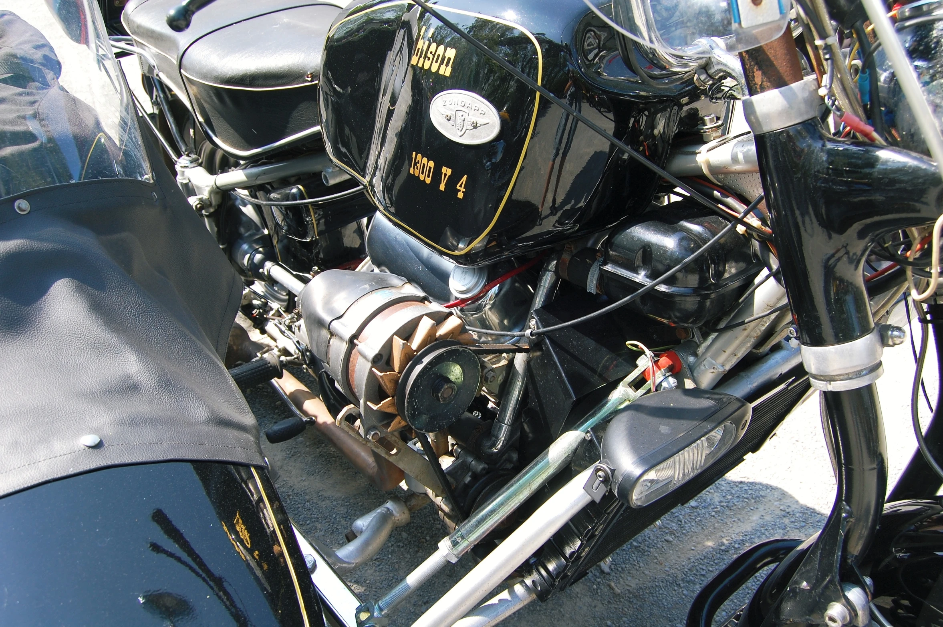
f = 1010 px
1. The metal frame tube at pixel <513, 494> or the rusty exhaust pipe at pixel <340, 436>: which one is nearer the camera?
The metal frame tube sits closer.
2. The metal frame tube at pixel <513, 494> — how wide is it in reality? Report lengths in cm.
About 2.7 cm, judging by the image.
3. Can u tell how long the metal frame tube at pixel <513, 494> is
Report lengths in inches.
I'd say 17.1 in.
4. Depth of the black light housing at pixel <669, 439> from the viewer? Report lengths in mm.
Close to 1050 mm.
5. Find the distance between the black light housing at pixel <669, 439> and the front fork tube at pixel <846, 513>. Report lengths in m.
roughly 0.193 m
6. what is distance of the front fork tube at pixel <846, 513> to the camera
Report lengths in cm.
Roughly 103.7 cm from the viewpoint.
